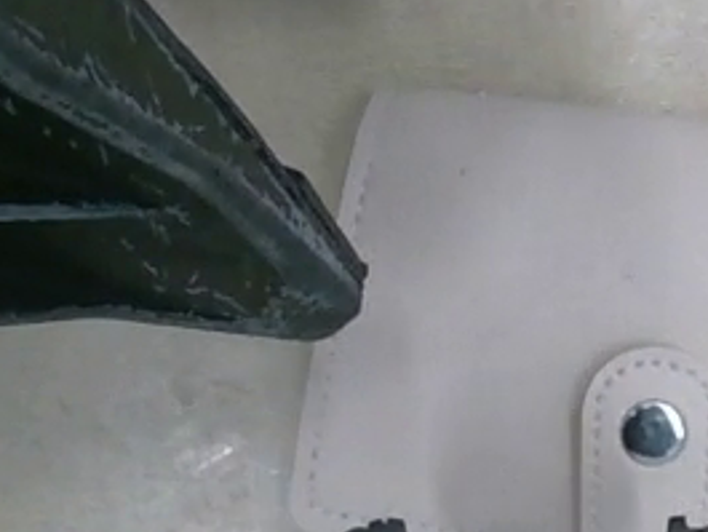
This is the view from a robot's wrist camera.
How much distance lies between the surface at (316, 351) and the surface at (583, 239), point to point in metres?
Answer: Approximately 0.046 m.
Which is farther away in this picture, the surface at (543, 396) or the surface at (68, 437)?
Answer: The surface at (68, 437).
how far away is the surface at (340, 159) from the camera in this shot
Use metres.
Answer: Approximately 0.206 m.
